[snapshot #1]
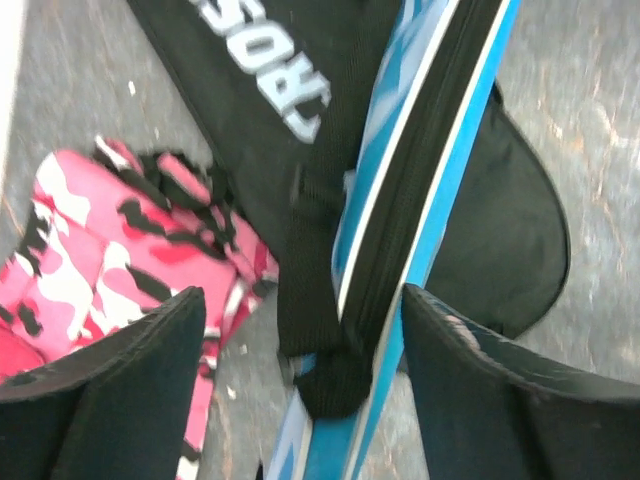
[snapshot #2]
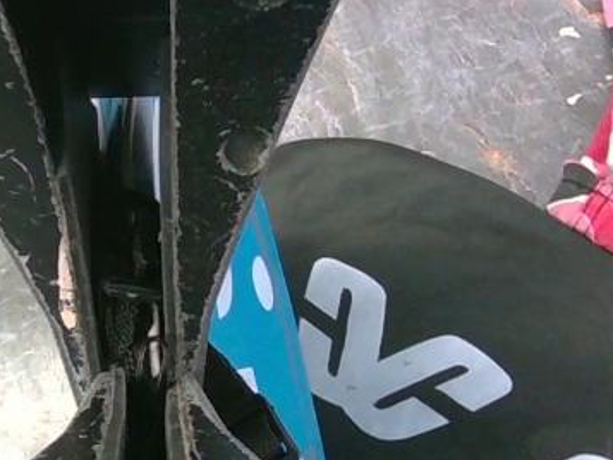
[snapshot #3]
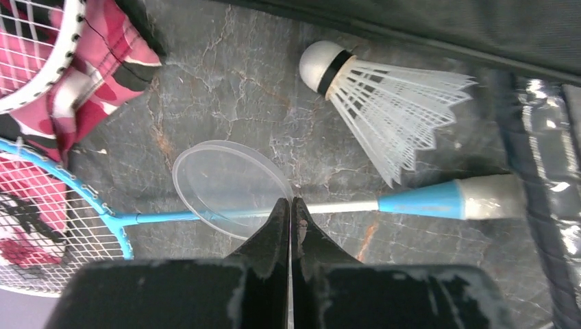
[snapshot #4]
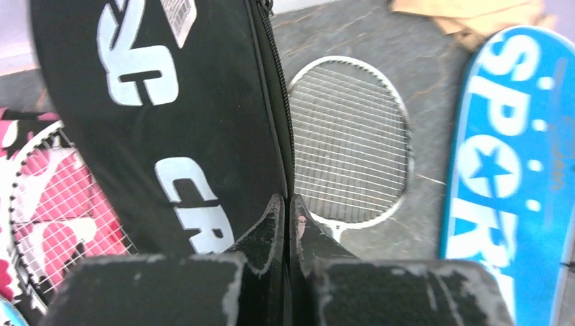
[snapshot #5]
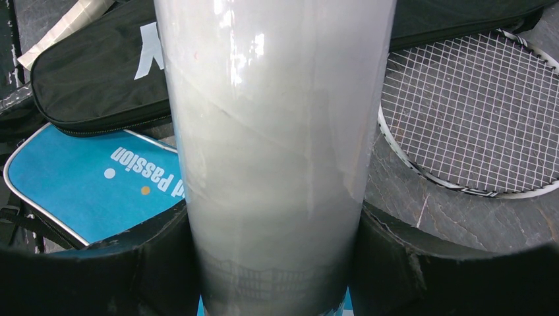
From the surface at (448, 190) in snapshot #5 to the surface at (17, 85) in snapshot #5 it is 509 millimeters.
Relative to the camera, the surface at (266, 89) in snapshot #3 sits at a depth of 183 millimeters.
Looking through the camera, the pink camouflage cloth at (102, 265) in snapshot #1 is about 400 millimeters away.
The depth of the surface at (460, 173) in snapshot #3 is 188 millimeters.
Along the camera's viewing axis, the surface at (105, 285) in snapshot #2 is 139 millimeters out.
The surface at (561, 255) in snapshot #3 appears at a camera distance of 147 millimeters.
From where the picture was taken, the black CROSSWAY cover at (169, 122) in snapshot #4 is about 205 millimeters away.
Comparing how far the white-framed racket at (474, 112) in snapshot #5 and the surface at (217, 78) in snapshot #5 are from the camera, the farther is the white-framed racket at (474, 112) in snapshot #5.
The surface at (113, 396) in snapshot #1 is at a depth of 75 millimeters.
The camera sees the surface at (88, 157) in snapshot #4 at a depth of 256 millimeters.
